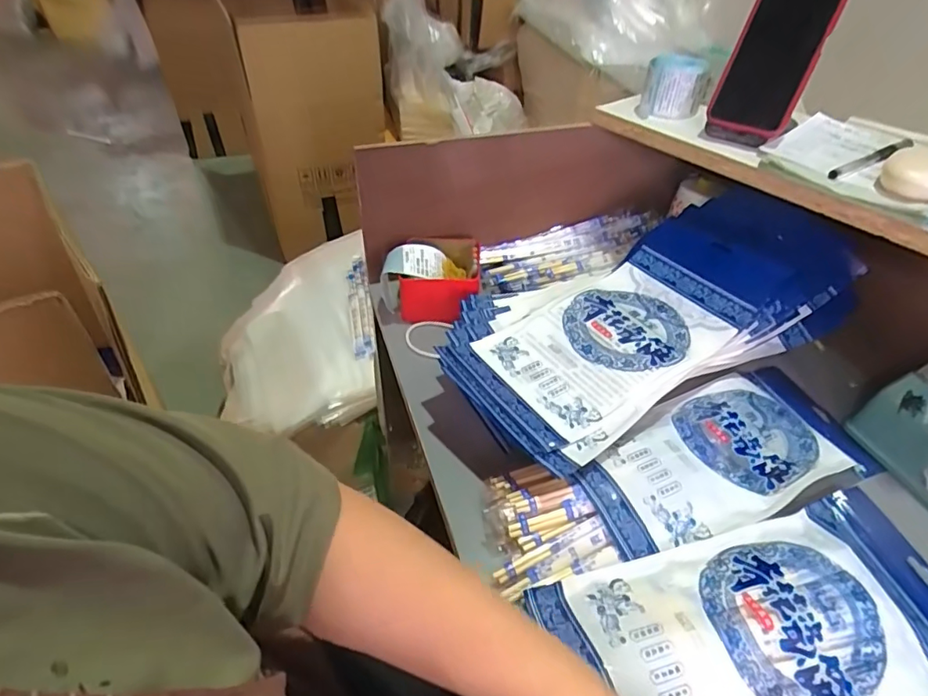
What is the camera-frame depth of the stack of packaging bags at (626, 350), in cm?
55.5
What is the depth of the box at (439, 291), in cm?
68.1
